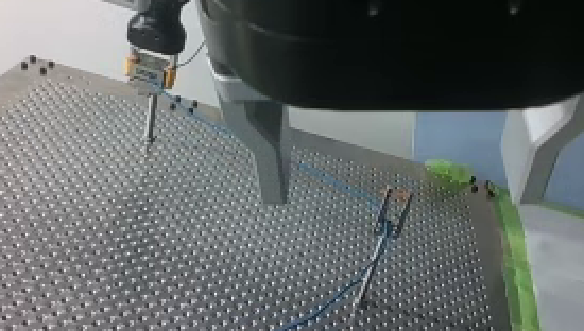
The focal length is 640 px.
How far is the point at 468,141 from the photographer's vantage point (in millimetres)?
1238

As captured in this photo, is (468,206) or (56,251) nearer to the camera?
(56,251)

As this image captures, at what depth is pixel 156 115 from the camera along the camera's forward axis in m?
1.050

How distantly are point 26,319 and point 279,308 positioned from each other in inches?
10.12

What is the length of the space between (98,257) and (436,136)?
712mm

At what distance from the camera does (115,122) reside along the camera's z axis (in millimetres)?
1005

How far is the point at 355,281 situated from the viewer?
809 mm

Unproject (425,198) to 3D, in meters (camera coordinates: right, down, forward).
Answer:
(0.215, 0.053, 1.021)

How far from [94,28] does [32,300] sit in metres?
1.024

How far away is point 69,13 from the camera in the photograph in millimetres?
1559

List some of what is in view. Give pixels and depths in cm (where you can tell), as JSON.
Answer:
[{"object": "clip post", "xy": [381, 247], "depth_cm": 73.4}, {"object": "blue cable", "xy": [285, 329]}]

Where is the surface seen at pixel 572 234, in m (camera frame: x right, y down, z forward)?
(0.465, 0.115, 1.039)

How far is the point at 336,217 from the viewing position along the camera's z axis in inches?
36.20

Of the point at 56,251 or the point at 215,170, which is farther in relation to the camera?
the point at 215,170

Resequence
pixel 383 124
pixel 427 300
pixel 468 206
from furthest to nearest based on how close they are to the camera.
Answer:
pixel 383 124
pixel 468 206
pixel 427 300

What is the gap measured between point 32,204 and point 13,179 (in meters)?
0.057

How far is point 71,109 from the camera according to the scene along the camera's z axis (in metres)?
1.009

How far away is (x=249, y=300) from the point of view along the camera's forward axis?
0.740m
